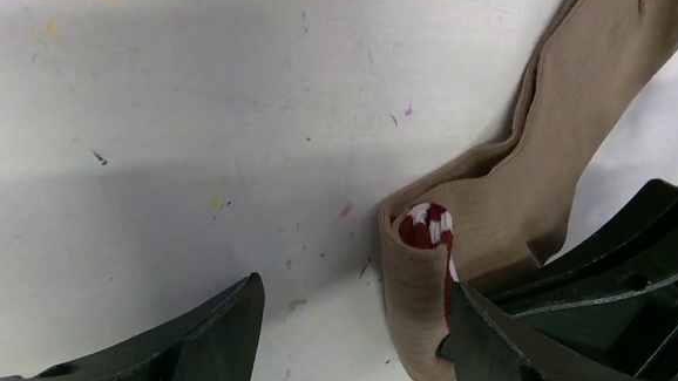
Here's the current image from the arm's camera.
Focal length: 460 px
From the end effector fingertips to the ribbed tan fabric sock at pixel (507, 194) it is 9.3 cm.
